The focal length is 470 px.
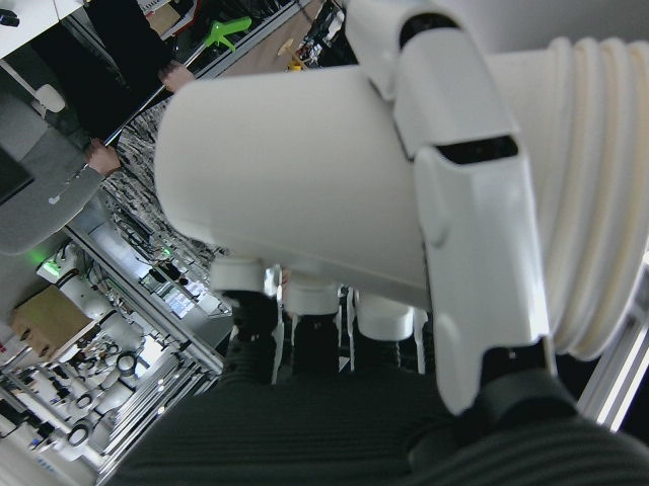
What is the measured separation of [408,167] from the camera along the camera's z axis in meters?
0.11

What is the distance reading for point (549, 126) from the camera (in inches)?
3.71

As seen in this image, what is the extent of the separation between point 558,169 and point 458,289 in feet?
0.11

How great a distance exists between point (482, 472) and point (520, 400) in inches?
0.48

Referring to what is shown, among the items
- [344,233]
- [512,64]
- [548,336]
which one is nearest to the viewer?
[548,336]

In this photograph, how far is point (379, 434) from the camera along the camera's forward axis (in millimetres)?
87

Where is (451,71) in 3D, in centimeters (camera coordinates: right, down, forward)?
(2.2, -3.1, 8.4)

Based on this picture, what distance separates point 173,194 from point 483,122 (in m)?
0.12

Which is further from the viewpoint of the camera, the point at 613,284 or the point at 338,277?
the point at 338,277

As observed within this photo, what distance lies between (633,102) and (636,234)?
0.03 m

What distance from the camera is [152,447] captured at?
0.09 metres

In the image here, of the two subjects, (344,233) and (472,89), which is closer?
(472,89)

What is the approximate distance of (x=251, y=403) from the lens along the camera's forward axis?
0.337 ft

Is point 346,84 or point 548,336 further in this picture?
point 346,84

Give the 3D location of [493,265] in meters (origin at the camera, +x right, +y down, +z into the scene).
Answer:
(0.028, 0.003, 0.078)

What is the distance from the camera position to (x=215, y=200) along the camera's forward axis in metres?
0.15

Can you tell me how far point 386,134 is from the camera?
0.11m

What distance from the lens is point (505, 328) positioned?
7.7cm

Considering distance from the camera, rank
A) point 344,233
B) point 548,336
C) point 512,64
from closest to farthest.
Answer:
point 548,336 → point 512,64 → point 344,233

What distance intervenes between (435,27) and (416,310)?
112 mm

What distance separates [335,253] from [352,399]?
0.150ft

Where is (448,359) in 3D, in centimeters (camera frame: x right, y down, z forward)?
(2.2, 2.1, 8.5)

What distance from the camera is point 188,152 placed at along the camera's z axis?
0.15 m
